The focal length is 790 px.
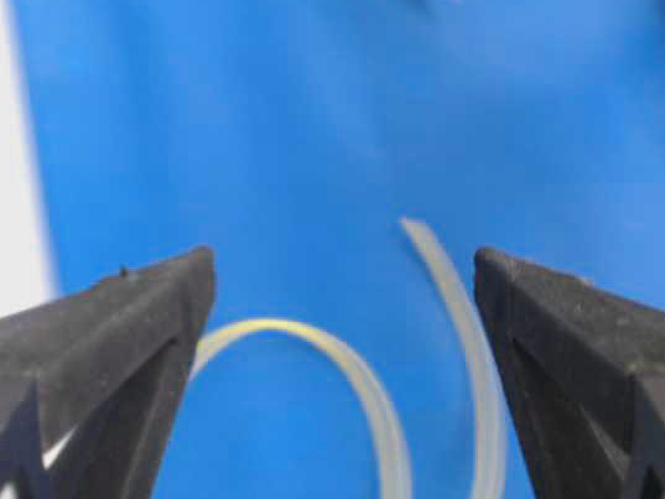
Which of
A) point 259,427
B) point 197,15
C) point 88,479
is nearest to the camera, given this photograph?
point 88,479

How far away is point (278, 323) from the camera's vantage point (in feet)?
0.965

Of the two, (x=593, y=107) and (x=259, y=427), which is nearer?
(x=259, y=427)

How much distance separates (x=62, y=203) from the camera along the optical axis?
0.980ft

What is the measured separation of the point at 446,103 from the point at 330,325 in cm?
10.9

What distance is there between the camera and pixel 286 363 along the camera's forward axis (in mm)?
292

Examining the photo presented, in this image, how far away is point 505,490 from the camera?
0.952 ft

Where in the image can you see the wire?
[359, 393]

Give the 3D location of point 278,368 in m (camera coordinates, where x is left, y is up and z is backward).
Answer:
(0.020, -0.044, -0.292)

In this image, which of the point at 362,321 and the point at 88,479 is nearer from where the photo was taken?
the point at 88,479

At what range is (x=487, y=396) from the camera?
297 millimetres

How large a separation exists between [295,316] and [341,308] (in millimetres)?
18

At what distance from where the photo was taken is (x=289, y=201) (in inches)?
12.15

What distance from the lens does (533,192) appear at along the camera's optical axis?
1.068 ft

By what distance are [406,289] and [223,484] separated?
3.89 inches

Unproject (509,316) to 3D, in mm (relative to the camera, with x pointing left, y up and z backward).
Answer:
(-29, -11, -128)

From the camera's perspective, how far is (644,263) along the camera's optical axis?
0.321 m

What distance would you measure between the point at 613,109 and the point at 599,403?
0.278 meters
